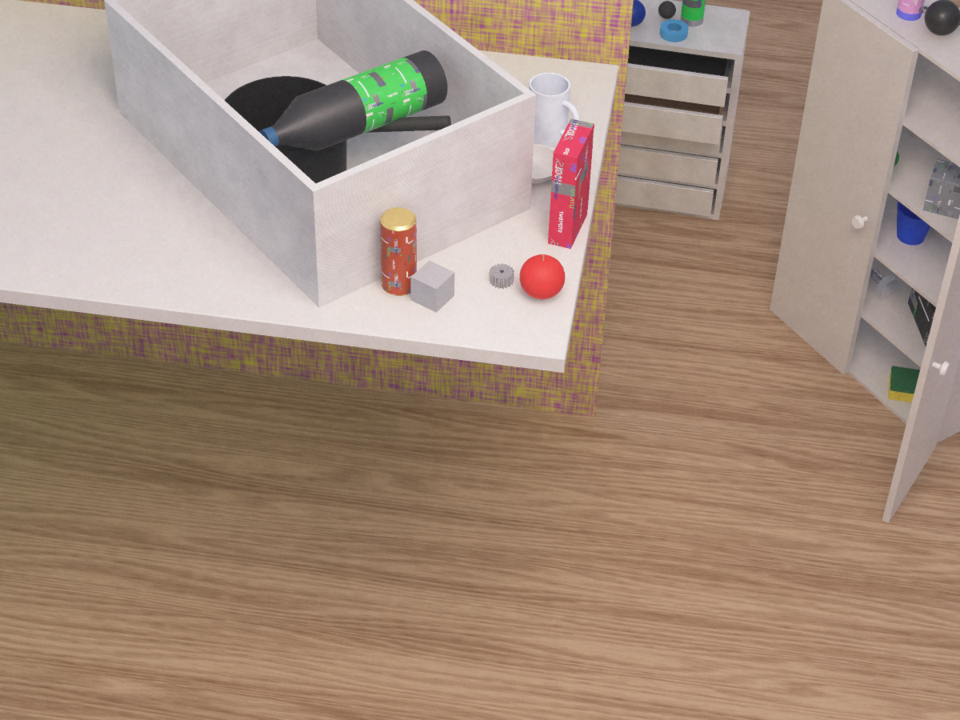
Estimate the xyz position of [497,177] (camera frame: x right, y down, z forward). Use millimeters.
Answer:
(26, -280, 2863)

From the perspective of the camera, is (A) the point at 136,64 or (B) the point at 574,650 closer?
(A) the point at 136,64

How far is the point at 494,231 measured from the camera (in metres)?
2.92

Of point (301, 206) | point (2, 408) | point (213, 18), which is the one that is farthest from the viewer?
point (2, 408)

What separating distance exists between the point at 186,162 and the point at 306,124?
0.27 m

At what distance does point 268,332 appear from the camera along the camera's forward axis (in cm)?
277.0

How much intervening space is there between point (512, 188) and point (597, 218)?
0.71m

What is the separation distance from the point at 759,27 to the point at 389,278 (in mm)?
2556

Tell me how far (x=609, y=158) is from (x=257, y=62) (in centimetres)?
69.2

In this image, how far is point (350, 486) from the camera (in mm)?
3803

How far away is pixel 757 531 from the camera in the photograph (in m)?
3.74

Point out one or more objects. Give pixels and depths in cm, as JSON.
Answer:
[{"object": "bottle", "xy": [361, 103], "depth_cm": 283.6}, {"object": "gear", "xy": [502, 276], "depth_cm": 281.1}]

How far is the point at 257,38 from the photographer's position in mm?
3199

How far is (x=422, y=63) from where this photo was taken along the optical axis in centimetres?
290.2

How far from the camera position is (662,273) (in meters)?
4.30

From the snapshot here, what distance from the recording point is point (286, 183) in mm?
2690

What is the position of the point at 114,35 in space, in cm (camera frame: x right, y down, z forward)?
(-58.7, -52.0, 299.8)
